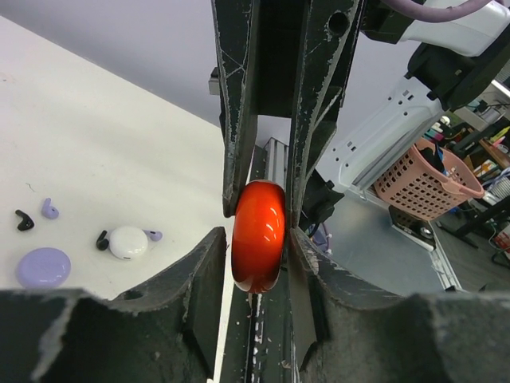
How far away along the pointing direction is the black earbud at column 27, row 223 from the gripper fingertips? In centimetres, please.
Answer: 12.6
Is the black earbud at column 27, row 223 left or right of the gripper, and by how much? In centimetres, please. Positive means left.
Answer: 27.5
